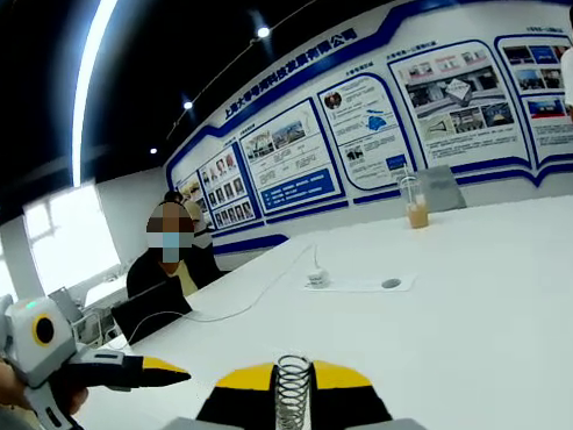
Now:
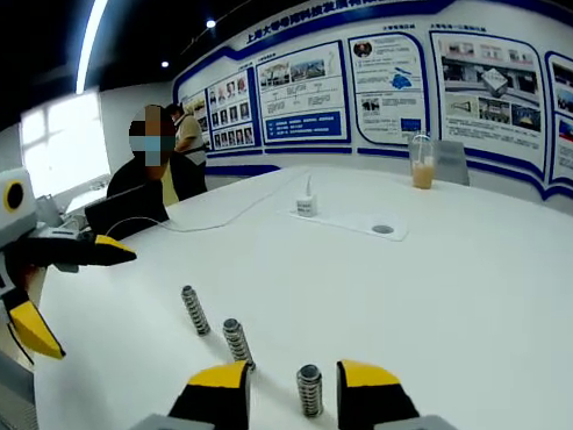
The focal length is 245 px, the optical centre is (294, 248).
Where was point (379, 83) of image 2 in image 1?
[356, 129]
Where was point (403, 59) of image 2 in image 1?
[372, 100]
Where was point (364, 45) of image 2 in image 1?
[333, 97]
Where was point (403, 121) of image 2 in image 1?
[389, 160]
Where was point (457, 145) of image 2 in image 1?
[443, 168]
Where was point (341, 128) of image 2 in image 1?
[333, 184]
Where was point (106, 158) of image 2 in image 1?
[113, 248]
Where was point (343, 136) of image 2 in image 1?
[337, 191]
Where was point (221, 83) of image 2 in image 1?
[210, 162]
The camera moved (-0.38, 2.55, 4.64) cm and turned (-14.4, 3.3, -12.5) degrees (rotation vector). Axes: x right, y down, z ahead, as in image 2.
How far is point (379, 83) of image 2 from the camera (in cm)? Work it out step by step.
Same point in image 1: (356, 129)
Lens distortion: too large to triangulate
Depth ≈ 166.5 cm
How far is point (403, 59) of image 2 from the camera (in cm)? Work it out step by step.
Same point in image 1: (372, 100)
Lens distortion: too large to triangulate
Depth ≈ 141.6 cm
